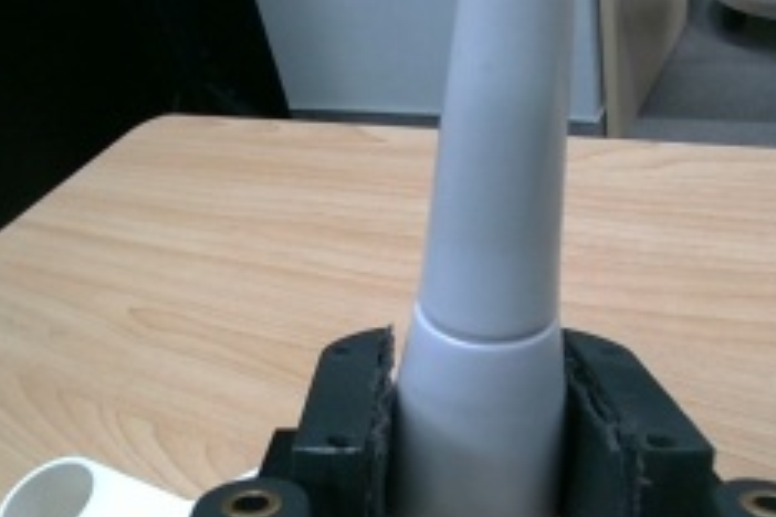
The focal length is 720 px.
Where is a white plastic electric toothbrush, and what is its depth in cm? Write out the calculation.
Position in the image: (482, 362)
Opposite edges: (408, 339), (563, 349)
Apparent size = √((563 − 408)² + (349 − 339)²) = 155 px
Actual size ≈ 1.8 cm
Depth = focal length × actual size / apparent size = 720 × 1.8 / 155 = 8.4 cm
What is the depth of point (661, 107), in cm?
147.9
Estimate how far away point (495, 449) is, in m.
0.085
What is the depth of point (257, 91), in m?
1.418
